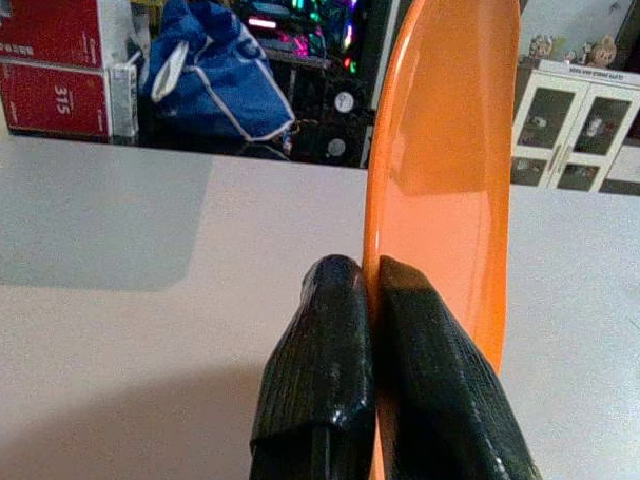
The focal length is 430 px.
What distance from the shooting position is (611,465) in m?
0.28

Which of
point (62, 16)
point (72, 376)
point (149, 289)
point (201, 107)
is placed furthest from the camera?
point (201, 107)

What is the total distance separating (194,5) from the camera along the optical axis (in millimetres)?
726

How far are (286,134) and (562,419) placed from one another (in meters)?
0.65

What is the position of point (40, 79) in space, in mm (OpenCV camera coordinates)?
(-406, -233, 622)

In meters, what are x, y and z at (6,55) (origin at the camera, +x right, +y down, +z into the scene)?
(-0.438, -0.258, 0.600)

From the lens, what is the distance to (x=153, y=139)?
0.74m

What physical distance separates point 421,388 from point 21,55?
29.53 inches

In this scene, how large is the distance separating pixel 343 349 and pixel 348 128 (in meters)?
0.97

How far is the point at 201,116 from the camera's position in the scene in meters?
0.74

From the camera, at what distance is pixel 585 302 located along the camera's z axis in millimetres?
459

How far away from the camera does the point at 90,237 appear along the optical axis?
0.42 m

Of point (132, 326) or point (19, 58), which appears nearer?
point (132, 326)

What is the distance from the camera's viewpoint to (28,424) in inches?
9.71

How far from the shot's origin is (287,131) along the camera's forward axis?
32.23 inches

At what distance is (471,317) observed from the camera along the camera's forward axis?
0.743 ft

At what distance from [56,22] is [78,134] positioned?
0.16 m

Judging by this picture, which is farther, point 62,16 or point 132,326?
point 62,16

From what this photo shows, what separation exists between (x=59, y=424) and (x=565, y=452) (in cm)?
32.1

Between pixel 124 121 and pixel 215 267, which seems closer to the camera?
pixel 215 267

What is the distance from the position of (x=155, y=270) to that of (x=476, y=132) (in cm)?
30.7

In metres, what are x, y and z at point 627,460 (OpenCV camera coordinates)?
(0.210, 0.150, 0.288)

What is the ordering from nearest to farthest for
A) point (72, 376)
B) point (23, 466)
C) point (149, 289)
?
1. point (23, 466)
2. point (72, 376)
3. point (149, 289)
